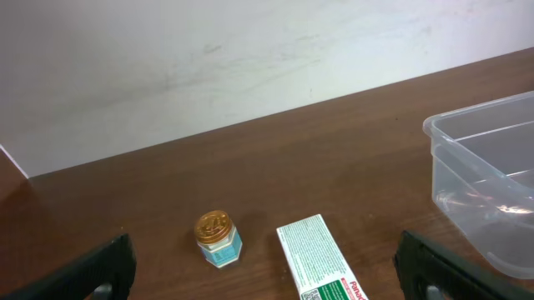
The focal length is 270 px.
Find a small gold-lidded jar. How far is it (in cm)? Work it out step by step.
Position in the image: (219, 242)
Opposite edges: (206, 214), (230, 263)
Apparent size = √((230 − 206)² + (263 − 214)²) = 55 px
Real size ≈ 5.9 cm
Depth = focal length × real size / apparent size = 270 × 5.9 / 55 = 29.0 cm
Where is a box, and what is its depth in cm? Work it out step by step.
Position in the image: (323, 276)
Opposite edges: (292, 274), (342, 256)
Apparent size = √((342 − 292)² + (274 − 256)²) = 53 px
Real size ≈ 4.8 cm
Depth = focal length × real size / apparent size = 270 × 4.8 / 53 = 24.5 cm
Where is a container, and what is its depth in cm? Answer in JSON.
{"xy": [481, 134], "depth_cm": 28.2}
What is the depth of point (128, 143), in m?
0.626
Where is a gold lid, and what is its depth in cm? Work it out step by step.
Position in the image: (214, 223)
Opposite edges: (196, 235), (229, 218)
Apparent size = √((229 − 196)² + (235 − 218)²) = 37 px
Real size ≈ 3.8 cm
Depth = focal length × real size / apparent size = 270 × 3.8 / 37 = 27.7 cm
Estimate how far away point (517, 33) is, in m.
0.585
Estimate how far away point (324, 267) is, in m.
0.236
